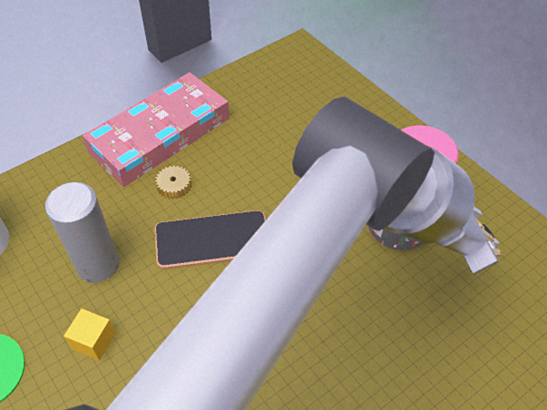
Q: Which of the box seen at column 156, row 128 and the spot at column 3, row 63 is at the front, depth-wise?
A. the spot at column 3, row 63 B. the box seen at column 156, row 128
A: B. the box seen at column 156, row 128
Q: the depth at the phone seen at column 204, row 239?
A. 72.3 centimeters B. 35.3 centimeters
A: A. 72.3 centimeters
Q: Along the viewing direction, how far away is the spot at column 129, row 172?
A. 136.0 centimeters B. 43.6 centimeters C. 77.0 centimeters
A: C. 77.0 centimeters
Q: What's the camera's distance to the spot at column 91, row 120?
A. 192.1 centimeters B. 395.2 centimeters
A: A. 192.1 centimeters
Q: quick check: the spot at column 129, row 259 or the spot at column 90, row 220 closer to cam?
A. the spot at column 129, row 259 B. the spot at column 90, row 220
A: B. the spot at column 90, row 220
Q: Tell me the distance from the camera to the spot at column 139, row 140.
A. 119.7 centimeters B. 51.6 centimeters C. 33.9 centimeters D. 78.6 centimeters
A: D. 78.6 centimeters
Q: Let me know whether the spot at column 191, row 94 is farther from the camera than 200 centimeters.
A. Yes B. No
A: B. No
